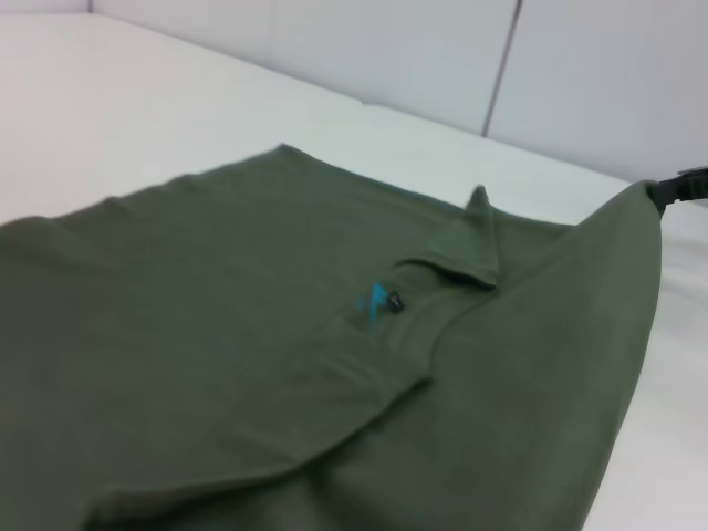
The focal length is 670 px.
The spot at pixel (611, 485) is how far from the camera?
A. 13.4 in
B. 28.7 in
A.
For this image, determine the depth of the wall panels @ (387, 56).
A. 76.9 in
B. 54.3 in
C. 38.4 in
C.
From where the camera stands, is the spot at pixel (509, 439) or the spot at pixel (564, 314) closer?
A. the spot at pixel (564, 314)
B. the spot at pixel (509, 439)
B.
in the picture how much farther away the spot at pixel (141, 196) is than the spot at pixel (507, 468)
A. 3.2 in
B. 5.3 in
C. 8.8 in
C.
